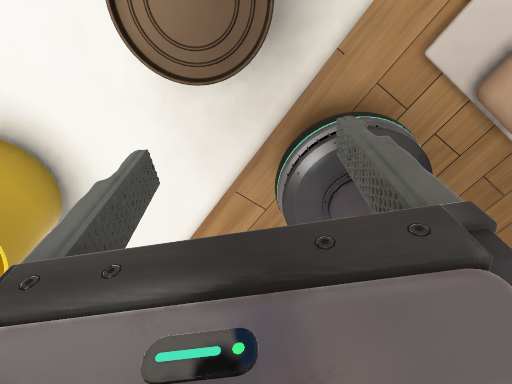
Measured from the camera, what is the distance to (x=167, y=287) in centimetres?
6.5

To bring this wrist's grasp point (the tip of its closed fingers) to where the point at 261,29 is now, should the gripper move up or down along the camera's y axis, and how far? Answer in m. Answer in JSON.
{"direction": "up", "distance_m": 0.046}

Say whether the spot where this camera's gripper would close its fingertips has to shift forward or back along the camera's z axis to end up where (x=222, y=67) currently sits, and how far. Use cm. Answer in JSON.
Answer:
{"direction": "back", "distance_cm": 4.5}

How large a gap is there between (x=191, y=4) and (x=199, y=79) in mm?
29

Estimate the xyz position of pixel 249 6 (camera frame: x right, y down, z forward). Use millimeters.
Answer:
(-3, -77, 127)

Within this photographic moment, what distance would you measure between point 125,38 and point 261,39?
2.26 inches

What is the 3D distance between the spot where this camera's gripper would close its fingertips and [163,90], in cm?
9.9

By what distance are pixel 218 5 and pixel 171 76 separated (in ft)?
0.117

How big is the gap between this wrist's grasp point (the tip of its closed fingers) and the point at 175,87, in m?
0.094

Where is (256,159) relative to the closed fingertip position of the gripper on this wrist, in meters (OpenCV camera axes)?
(0.009, -0.088, 0.872)

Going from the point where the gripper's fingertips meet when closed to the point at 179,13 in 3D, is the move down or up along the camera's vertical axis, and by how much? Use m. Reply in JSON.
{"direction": "up", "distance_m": 0.051}

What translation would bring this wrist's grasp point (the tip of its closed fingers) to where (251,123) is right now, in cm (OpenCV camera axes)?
(0.4, -3.2, 6.7)

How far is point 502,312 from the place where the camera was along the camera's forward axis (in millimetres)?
48

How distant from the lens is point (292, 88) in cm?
23.9

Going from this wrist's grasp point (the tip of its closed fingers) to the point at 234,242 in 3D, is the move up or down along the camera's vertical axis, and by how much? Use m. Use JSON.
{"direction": "down", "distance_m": 0.036}

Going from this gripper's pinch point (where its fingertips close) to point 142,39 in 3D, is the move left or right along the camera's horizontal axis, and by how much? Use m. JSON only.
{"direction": "left", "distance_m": 0.042}

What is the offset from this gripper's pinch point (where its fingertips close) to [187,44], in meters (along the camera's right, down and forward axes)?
(-0.023, -0.041, -0.050)

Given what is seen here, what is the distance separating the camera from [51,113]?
0.243 meters

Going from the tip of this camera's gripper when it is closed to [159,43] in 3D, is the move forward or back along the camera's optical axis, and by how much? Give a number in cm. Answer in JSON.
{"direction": "back", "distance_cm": 5.0}

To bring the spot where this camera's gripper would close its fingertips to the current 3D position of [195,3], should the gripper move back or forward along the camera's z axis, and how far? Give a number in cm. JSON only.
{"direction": "back", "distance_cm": 5.8}
